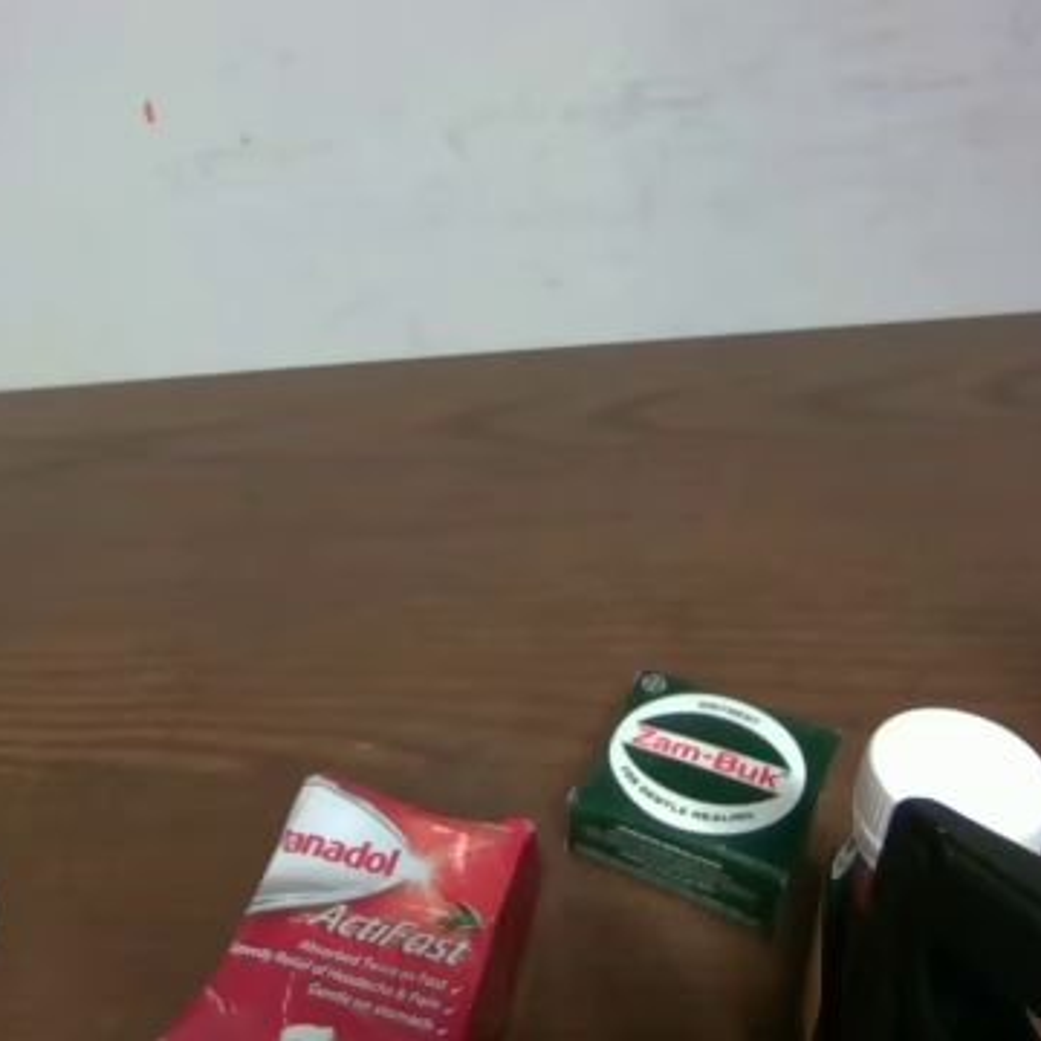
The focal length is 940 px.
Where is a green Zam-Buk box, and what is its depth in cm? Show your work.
Position in the image: (695, 799)
Edges: (596, 762), (805, 833)
Span in the image = √((805 - 596)² + (833 - 762)²) = 221 px
Physical span ≈ 6.0 cm
Depth = focal length · physical span / span in the image = 940 · 6.0 / 221 = 25.5 cm
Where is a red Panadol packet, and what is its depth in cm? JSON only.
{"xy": [386, 923], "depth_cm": 23.2}
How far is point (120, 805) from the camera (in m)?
0.32
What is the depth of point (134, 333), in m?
0.64
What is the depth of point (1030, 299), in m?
0.57
